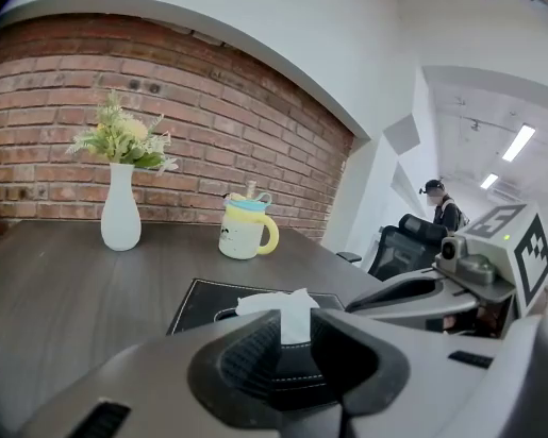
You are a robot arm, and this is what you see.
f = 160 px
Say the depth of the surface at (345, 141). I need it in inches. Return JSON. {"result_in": 36.7}
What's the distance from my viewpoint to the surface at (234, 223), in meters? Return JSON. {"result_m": 0.415}
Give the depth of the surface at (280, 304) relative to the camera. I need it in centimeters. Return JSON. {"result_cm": 15.3}
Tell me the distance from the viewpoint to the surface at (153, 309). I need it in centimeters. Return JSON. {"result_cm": 20.8}
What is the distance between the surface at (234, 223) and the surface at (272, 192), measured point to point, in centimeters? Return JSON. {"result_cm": 39.1}
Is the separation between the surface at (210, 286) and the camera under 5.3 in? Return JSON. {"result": false}
